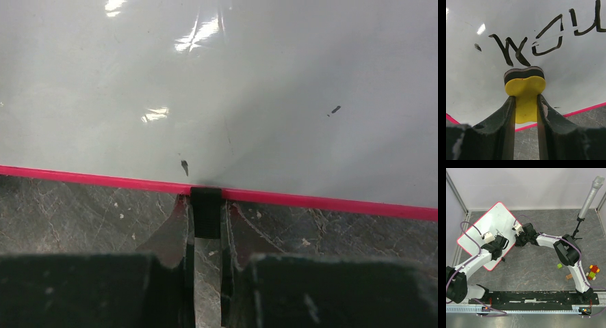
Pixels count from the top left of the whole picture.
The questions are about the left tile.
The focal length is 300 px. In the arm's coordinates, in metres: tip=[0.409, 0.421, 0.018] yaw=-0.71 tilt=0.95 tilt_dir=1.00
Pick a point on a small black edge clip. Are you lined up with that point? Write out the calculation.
Small black edge clip: at (205, 214)
Spot straight below the gripper: (210, 198)
Error right in the image: about 0.006 m
Error up in the image: about -0.004 m
Image right, in the arm's axes = (cos(yaw), sin(yaw)) = (cos(-0.71), sin(-0.71)) = (0.758, -0.652)
Image up, in the arm's axes = (-sin(yaw), cos(yaw)) = (0.652, 0.758)
Move = error right * image right + error up * image up = 0.006 * (0.758, -0.652) + (-0.004) * (0.652, 0.758) = (0.002, -0.007) m
New position = tip + move = (0.409, 0.421) + (0.002, -0.007) = (0.411, 0.414) m
Length of the move = sqrt(0.002^2 + (-0.007)^2) = 0.007 m
Lined up (within 0.02 m)? 0.007 < 0.02, so yes
